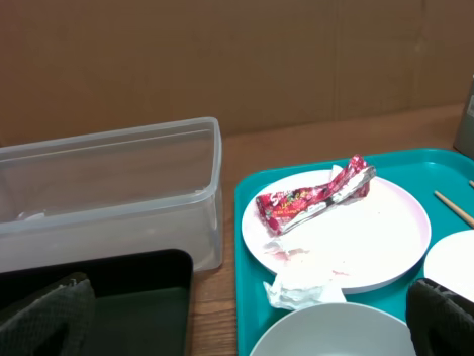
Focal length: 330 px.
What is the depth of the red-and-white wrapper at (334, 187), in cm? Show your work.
Physical span ≈ 13.9 cm
Edge pixels: (262, 218), (375, 171)
Span in pixels = √((375 − 262)² + (218 − 171)²) = 122 px
Depth = focal length × physical span ÷ span in pixels = 330 × 13.9 ÷ 122 = 37.6 cm
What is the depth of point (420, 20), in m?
0.533
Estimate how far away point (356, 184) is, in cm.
36.3
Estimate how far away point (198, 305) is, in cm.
29.6
